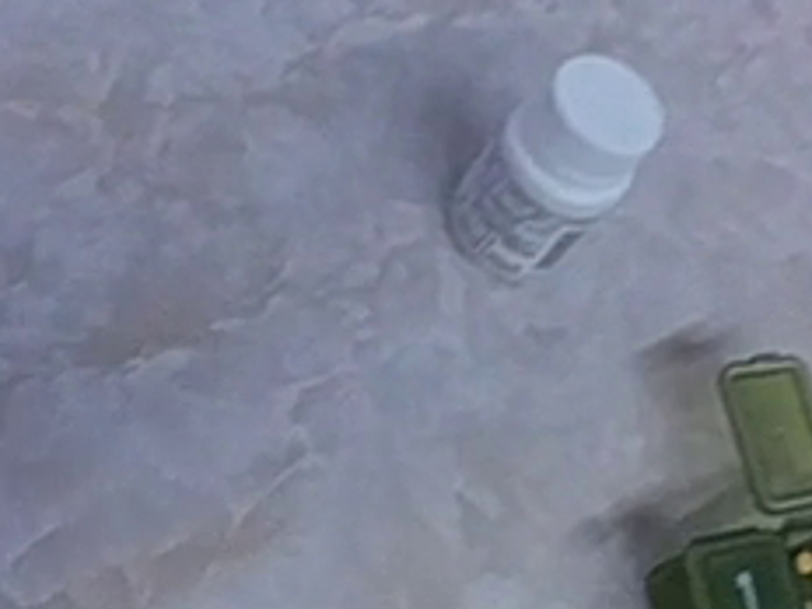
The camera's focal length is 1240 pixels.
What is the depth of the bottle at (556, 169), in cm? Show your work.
True span ≈ 3.1 cm
Edge pixels: (509, 122), (600, 213)
Span in the image = √((600 − 509)² + (213 − 122)²) = 129 px
Distance from the camera = focal length × true span ÷ span in the image = 1240 × 3.1 ÷ 129 = 29.8 cm
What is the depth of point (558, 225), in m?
0.30
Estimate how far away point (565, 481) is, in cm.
29.9
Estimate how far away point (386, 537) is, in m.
0.27
